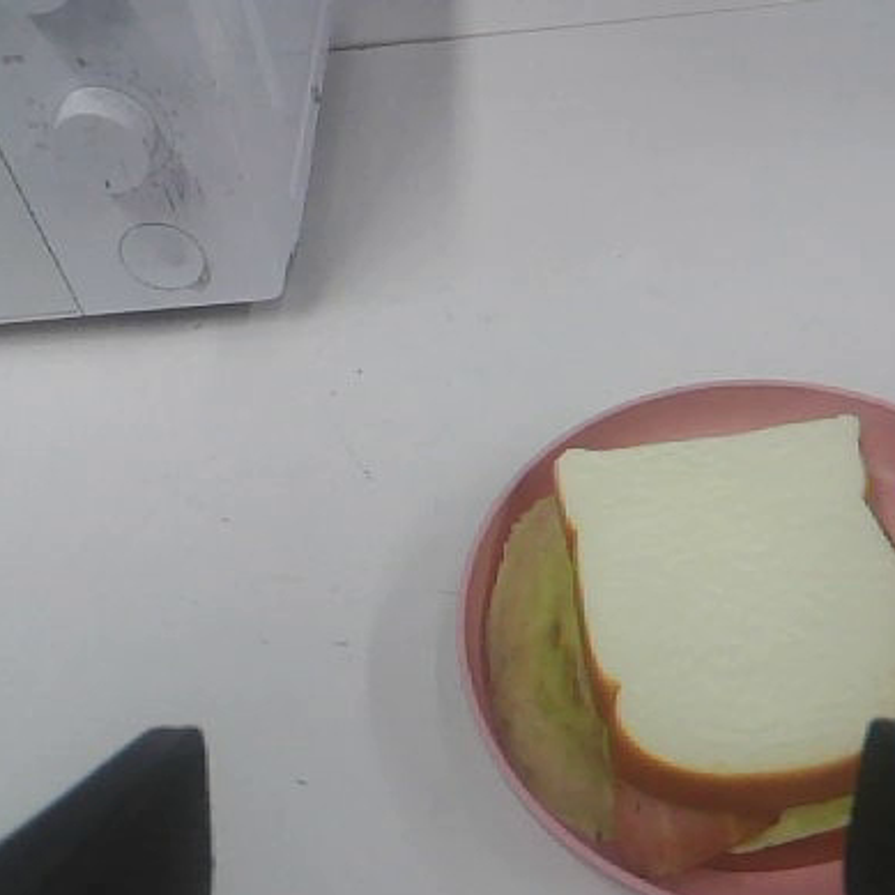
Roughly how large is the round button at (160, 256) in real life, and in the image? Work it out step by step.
True size ~ 3.5 cm
Edge pixels: (120, 256), (203, 256)
Size in pixels = 203 - 120 = 83 px
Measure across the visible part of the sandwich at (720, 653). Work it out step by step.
True size ~ 15.2 cm
Edge pixels: (609, 449), (831, 857)
Size in pixels = sqrt((831 - 609)**2 + (857 - 449)**2) = 464 px
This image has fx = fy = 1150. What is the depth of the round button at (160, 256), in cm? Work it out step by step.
Distance from the camera = focal length * true size / size in pixels = 1150 * 3.5 / 83 = 48.5 cm
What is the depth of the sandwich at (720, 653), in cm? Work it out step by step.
Distance from the camera = focal length * true size / size in pixels = 1150 * 15.2 / 464 = 37.7 cm
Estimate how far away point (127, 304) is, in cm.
52.3
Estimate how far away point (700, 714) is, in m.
0.336
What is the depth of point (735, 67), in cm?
64.8
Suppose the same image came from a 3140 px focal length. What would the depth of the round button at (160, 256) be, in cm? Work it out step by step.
Distance from the camera = focal length * true size / size in pixels = 3140 * 3.5 / 83 = 132.4 cm
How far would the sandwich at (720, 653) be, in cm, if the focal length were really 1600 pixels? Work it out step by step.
Distance from the camera = focal length * true size / size in pixels = 1600 * 15.2 / 464 = 52.4 cm
